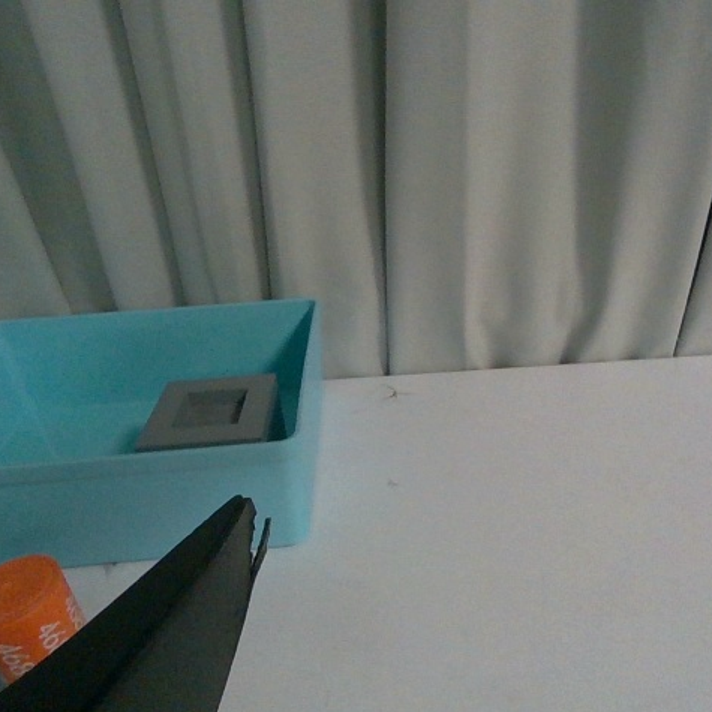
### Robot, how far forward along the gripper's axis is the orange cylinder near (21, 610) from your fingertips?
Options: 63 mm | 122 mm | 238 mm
122 mm

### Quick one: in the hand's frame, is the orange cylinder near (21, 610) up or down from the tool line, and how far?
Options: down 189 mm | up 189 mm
down 189 mm

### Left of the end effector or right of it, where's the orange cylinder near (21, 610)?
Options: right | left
left

